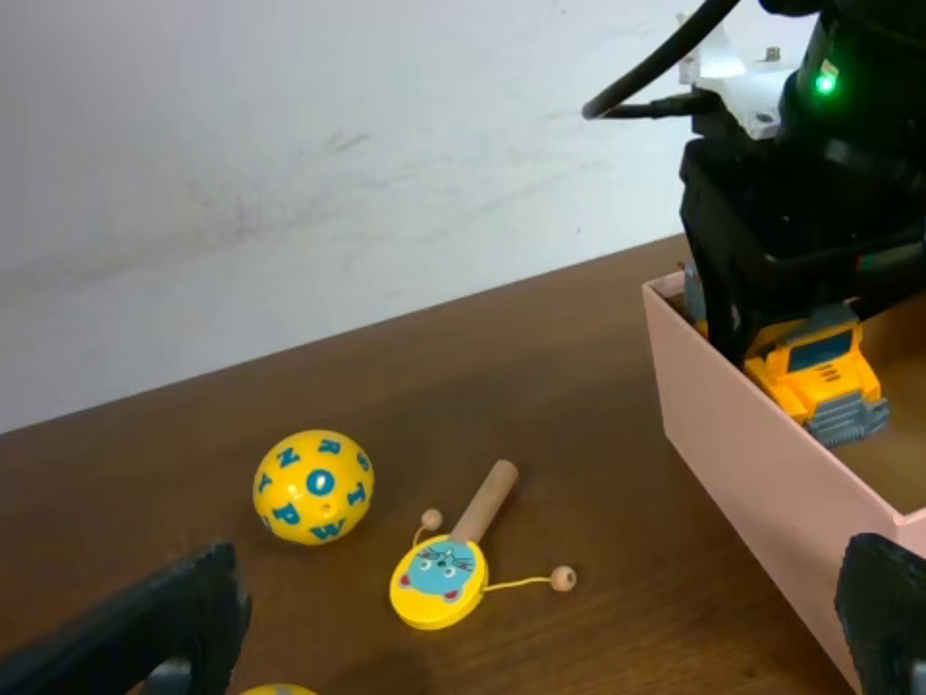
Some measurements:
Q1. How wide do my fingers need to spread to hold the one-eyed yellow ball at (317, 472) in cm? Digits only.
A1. 6.2

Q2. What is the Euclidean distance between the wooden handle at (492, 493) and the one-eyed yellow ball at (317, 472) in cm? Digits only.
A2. 9.5

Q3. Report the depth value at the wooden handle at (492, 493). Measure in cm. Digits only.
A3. 35.0

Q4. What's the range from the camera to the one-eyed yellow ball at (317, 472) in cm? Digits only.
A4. 33.1

